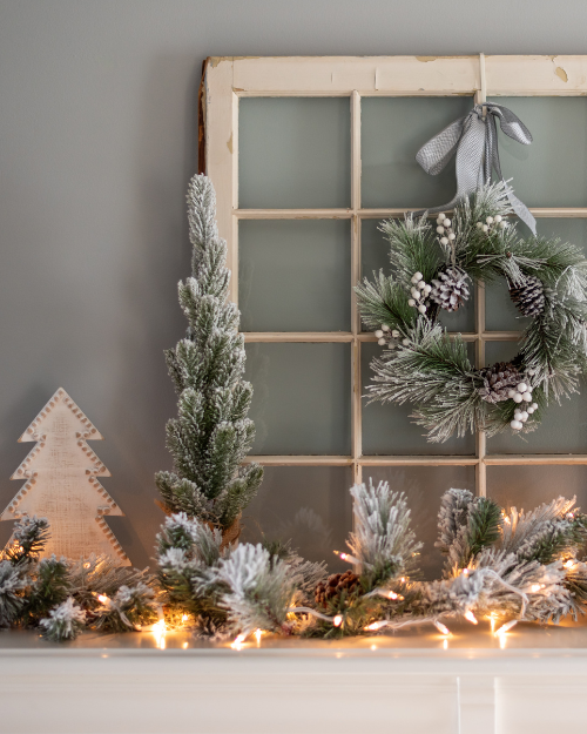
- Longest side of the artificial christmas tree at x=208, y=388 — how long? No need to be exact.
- 0.56 m
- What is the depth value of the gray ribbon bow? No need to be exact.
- 1.15 m
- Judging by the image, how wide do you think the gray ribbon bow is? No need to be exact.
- 0.18 m
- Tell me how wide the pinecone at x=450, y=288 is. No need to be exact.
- 0.06 m
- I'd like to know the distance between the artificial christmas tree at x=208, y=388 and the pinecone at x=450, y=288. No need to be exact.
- 0.41 m
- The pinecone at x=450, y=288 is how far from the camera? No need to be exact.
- 1.11 m
